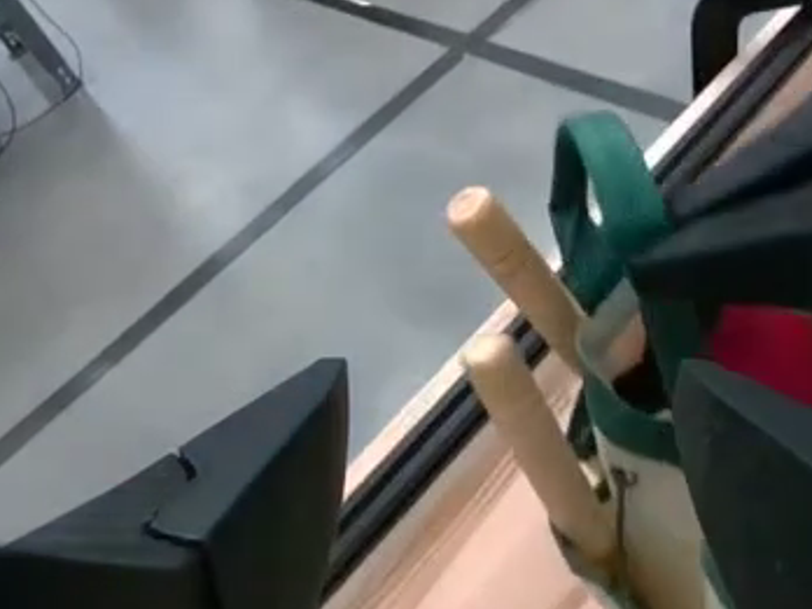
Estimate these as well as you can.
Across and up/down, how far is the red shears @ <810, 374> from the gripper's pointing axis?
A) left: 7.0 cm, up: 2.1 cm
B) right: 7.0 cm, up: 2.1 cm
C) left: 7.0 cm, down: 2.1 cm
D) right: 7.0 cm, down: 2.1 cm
D) right: 7.0 cm, down: 2.1 cm
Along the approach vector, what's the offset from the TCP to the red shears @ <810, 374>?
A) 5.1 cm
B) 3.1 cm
A) 5.1 cm
